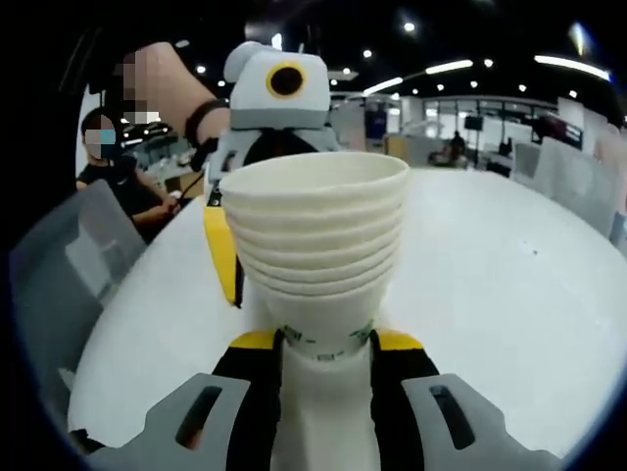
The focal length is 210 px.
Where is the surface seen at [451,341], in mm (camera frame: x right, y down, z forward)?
(91, 73, 115)

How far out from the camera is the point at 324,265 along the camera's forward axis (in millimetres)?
62

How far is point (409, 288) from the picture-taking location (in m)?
0.169

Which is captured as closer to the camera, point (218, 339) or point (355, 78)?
point (218, 339)

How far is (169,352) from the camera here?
0.111m

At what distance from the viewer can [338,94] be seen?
5279 mm

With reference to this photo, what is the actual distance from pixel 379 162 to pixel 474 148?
6072 mm

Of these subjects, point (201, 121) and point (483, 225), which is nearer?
point (201, 121)

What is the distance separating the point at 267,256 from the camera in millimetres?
64

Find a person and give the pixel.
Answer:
(108, 167)

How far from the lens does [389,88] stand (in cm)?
481.1

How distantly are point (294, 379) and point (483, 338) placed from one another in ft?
0.457

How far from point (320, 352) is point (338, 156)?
4.02 inches

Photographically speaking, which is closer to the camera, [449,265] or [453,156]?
[449,265]

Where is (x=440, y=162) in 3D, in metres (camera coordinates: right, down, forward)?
(3.058, -2.006, 4.574)

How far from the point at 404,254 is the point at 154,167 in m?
7.049

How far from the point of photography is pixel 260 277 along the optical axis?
0.070m

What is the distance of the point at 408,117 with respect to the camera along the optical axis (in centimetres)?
514.1
